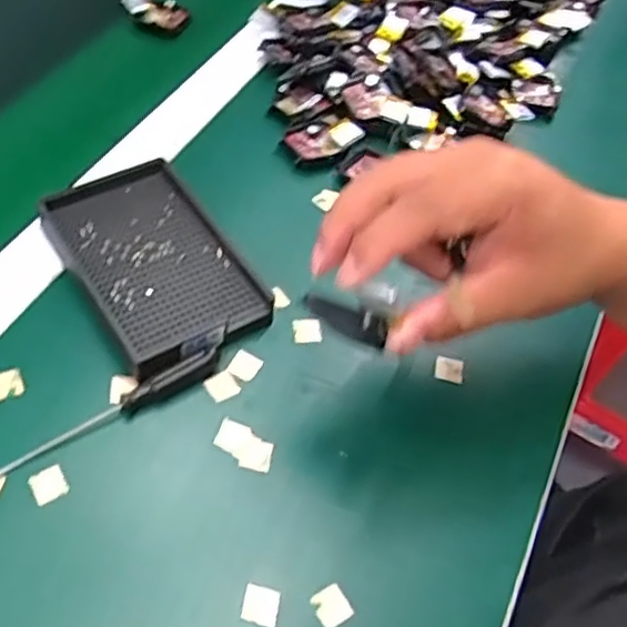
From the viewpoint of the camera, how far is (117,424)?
37.1cm

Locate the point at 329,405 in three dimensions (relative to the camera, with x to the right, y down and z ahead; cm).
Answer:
(0.7, 5.0, 40.1)

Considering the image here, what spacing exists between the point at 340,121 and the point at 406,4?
164mm

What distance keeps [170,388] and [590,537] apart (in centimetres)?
26.6

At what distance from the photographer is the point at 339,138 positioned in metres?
0.52

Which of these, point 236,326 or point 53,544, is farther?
point 236,326

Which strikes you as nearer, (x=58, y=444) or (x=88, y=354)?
(x=58, y=444)

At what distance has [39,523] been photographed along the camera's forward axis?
336 mm

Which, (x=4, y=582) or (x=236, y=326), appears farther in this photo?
(x=236, y=326)

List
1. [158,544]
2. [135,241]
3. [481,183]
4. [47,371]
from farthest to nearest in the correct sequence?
[135,241], [47,371], [158,544], [481,183]

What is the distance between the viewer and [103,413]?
1.224 ft

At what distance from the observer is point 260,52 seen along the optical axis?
584 mm

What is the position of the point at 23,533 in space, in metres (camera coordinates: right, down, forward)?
(-0.137, 0.104, 0.332)

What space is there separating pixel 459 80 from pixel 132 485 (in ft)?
1.29

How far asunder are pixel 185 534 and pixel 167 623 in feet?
0.13

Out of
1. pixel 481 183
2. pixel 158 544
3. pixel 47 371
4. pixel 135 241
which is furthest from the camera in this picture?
pixel 135 241

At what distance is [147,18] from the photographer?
600 millimetres

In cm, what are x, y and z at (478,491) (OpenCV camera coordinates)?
(8.5, 9.3, 39.3)

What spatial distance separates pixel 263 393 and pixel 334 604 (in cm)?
11.4

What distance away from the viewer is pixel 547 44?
62.5 centimetres

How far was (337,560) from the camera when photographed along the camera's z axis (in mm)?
353

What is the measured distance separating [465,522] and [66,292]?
10.00 inches

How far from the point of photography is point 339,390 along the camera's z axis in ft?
1.34
